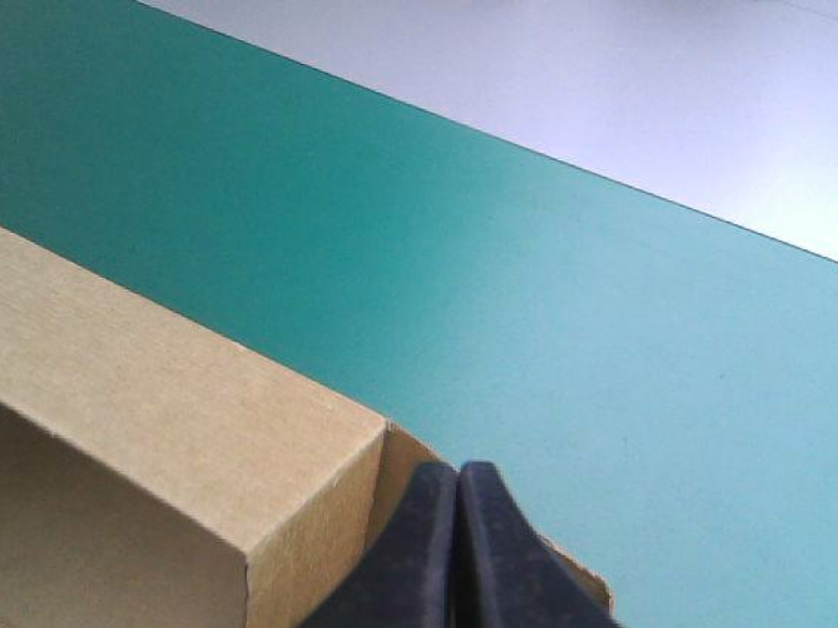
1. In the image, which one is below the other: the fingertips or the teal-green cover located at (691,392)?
the fingertips
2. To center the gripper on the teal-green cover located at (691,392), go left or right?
right
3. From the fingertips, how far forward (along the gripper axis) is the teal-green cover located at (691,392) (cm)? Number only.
35.4
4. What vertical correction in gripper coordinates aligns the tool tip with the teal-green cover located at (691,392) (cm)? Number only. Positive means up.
-15.2
